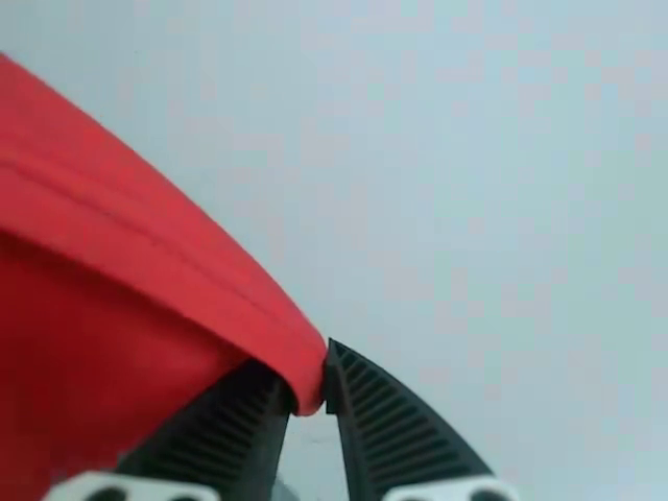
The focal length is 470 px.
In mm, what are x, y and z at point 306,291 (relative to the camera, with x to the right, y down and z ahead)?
(-17, 33, 346)

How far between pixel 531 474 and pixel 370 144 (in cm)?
32.9

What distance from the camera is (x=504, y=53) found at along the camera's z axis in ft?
0.920

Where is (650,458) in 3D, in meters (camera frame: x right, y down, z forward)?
(0.274, 0.181, 0.401)

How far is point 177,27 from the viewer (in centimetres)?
28.4

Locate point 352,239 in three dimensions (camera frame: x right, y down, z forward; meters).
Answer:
(0.015, -0.005, 0.326)

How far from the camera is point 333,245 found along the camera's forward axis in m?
0.329

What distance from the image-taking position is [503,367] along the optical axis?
371 mm

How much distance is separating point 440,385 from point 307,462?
7.43 inches

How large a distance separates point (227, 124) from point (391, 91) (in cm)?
10.6

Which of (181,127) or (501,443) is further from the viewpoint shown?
(501,443)

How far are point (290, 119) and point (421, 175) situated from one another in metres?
0.091

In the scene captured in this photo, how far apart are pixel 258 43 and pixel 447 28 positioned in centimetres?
11.2

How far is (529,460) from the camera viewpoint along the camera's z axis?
1.360 feet

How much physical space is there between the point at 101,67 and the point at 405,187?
204 millimetres

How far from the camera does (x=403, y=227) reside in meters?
0.320

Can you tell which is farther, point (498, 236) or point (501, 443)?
point (501, 443)

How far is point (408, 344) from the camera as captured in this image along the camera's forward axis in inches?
14.42

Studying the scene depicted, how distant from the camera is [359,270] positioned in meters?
0.334

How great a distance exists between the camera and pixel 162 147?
0.312 meters
